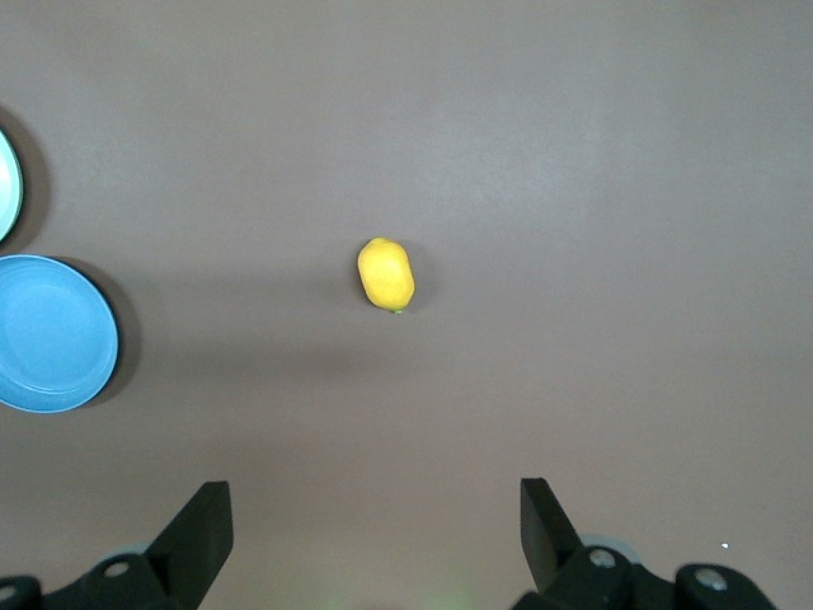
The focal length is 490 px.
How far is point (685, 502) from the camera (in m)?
0.664
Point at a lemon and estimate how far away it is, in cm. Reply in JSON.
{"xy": [385, 272], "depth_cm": 56.1}
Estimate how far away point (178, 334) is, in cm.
62.2
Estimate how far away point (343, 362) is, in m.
0.629
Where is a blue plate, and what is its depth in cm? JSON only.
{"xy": [57, 323], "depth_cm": 60.8}
